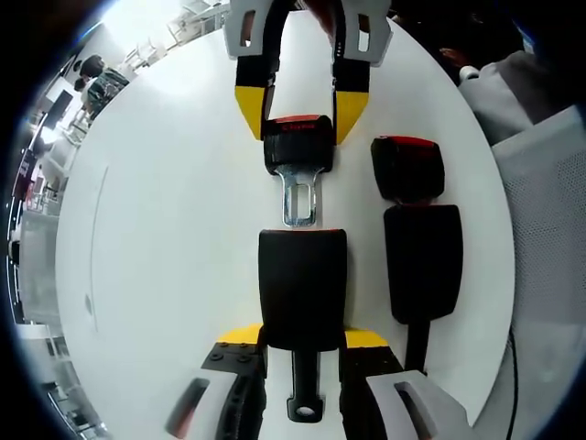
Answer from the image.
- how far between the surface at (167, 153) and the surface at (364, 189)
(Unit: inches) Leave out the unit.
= 8.0
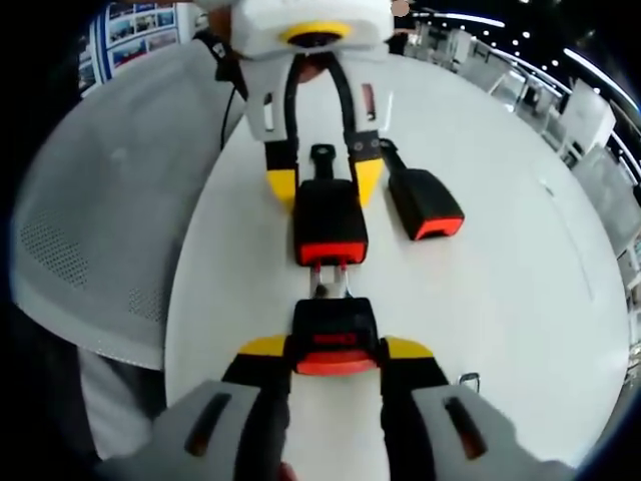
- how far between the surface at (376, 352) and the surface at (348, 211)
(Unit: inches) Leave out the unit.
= 3.7
